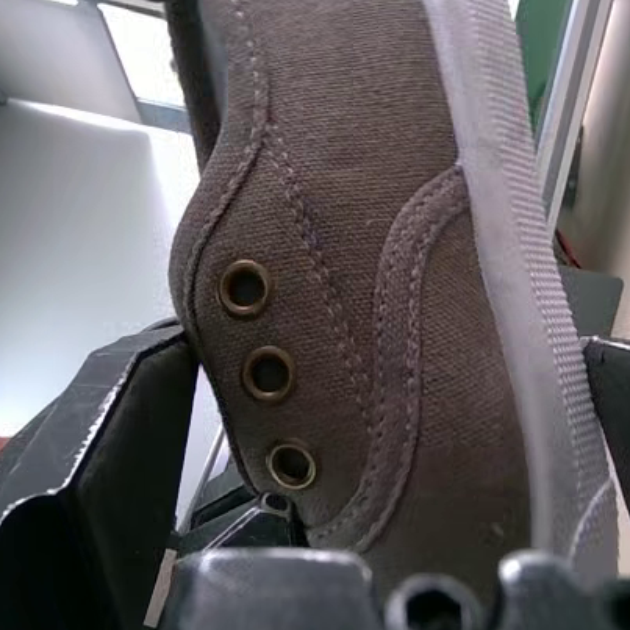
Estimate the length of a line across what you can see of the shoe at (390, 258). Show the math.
Physical span ~ 5.8 cm
Endpoints: (176, 305), (544, 225)
Span in the image = sqrt((544 - 176)**2 + (305 - 225)**2) = 377 px
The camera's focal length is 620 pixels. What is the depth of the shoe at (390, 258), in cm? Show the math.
Depth = focal length * physical span / span in the image = 620 * 5.8 / 377 = 9.5 cm
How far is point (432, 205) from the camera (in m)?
0.09
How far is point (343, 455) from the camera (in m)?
0.10
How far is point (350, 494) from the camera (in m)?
0.10
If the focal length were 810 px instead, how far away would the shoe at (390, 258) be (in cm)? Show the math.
Depth = focal length * physical span / span in the image = 810 * 5.8 / 377 = 12.5 cm
